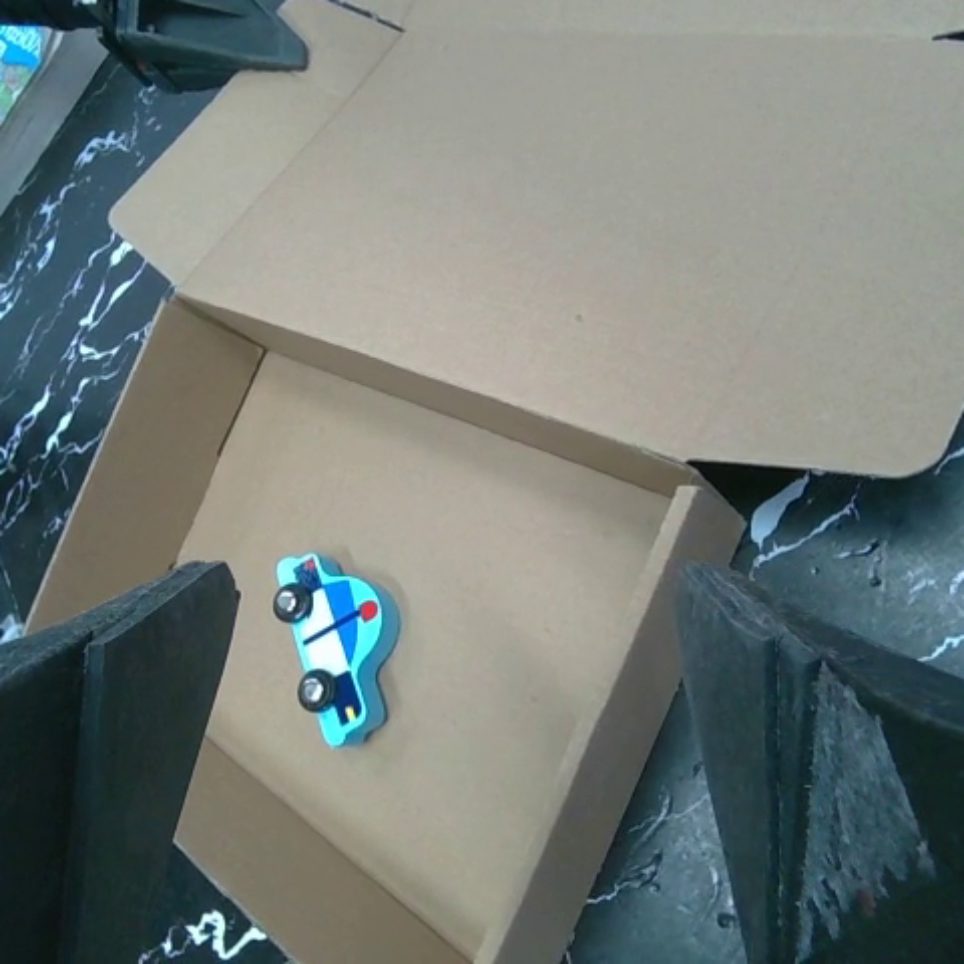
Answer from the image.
Robot, is the car under 30 centimeters from your finger tips?
Answer: yes
what's the side-to-side gap from the fingers to the tray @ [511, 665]
Tell me briefly.
Answer: For the tray: 1.6 centimeters to the right.
In the direction the gripper is pointing, how far off is the tray? Tell me briefly.
Answer: 5.4 centimeters.
